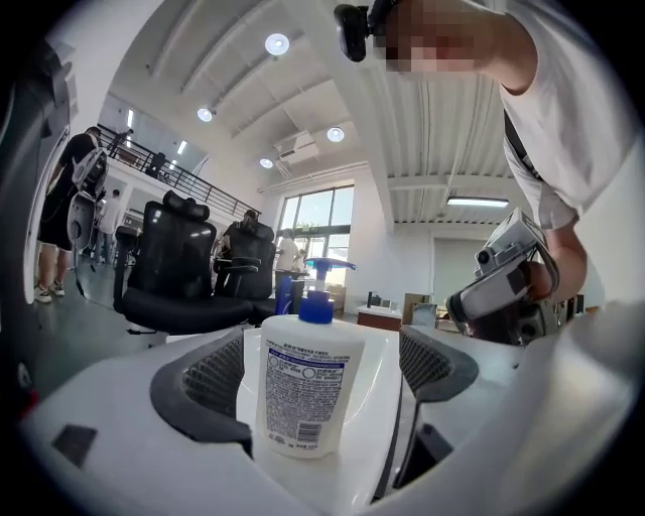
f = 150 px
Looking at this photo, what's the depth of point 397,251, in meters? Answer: 3.946m
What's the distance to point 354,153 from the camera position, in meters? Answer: 4.538m
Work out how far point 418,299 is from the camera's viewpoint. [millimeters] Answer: 3377mm
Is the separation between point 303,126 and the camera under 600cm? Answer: yes
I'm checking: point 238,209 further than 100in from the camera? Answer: yes
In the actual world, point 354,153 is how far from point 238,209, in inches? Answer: 187.2in
